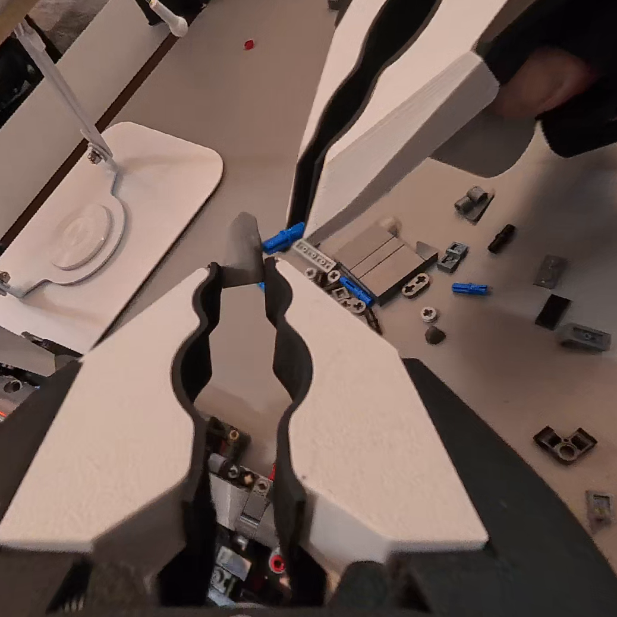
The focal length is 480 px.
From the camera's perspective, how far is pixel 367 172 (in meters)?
0.137

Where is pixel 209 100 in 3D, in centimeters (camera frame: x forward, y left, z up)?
(40.1, 8.7, 17.6)

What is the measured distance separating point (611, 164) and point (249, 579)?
10.33 inches

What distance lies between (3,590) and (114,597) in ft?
0.045

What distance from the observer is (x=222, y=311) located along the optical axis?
30.0cm

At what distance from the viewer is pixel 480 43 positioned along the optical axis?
11.8 centimetres

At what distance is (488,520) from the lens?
0.226 feet

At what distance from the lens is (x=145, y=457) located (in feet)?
0.233

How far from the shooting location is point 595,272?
0.243 m

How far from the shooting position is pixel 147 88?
1.449ft

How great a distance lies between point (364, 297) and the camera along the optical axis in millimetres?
268

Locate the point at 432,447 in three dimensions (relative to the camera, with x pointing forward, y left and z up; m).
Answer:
(0.079, -0.019, -0.022)

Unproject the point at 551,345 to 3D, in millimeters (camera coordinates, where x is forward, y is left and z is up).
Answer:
(234, -106, -17)

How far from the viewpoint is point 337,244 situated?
29.6 centimetres
